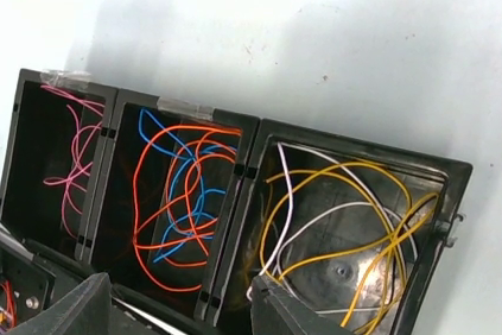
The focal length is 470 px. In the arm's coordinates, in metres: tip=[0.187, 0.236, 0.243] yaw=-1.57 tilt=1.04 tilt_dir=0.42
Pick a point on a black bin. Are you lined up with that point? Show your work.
Black bin: at (335, 221)
Where the gripper would land if lowered vertically: (361, 257)
Offset right in the picture ≈ -0.018 m
Offset up in the picture ≈ 0.026 m
Picture right, in the arm's axes = (cos(yaw), sin(yaw)) = (cos(-1.57), sin(-1.57)) = (0.001, -1.000)
Picture up, in the arm's axes = (-sin(yaw), cos(yaw)) = (1.000, 0.001)
Move = offset right × picture right + offset up × picture up = -0.018 × (0.001, -1.000) + 0.026 × (1.000, 0.001) = (0.026, 0.018) m
Goal = tip + move = (0.187, 0.236) + (0.026, 0.018) = (0.213, 0.254) m
Length of the move = √(0.026² + 0.018²) = 0.032 m
Lined up (within 0.02 m)? 0.032 ≥ 0.02, so no
